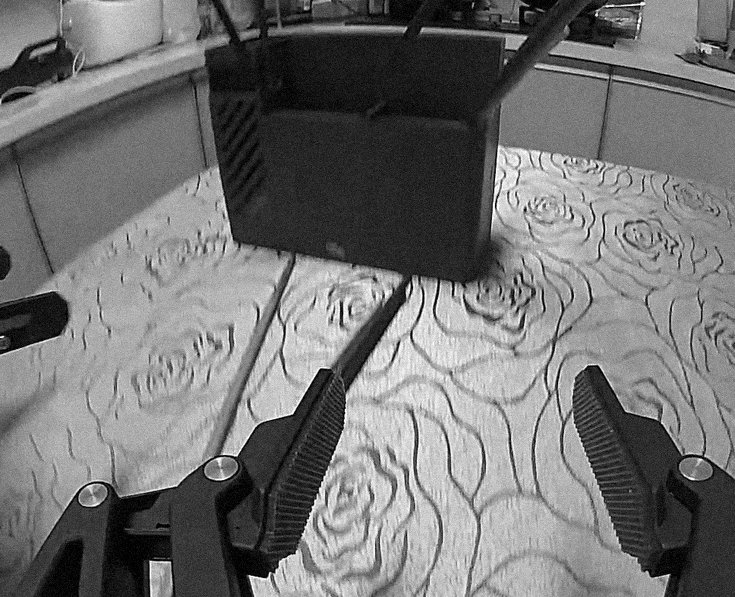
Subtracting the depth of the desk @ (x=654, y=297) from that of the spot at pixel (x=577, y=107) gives 661 mm.
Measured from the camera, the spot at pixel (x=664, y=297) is 289 mm away.
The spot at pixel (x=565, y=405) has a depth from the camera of 227 mm.
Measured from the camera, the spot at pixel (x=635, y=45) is 987 mm away.
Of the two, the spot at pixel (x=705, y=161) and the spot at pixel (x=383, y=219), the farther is the spot at pixel (x=705, y=161).
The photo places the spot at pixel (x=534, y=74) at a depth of 955 mm.
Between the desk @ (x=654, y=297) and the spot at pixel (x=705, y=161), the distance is 878 mm.
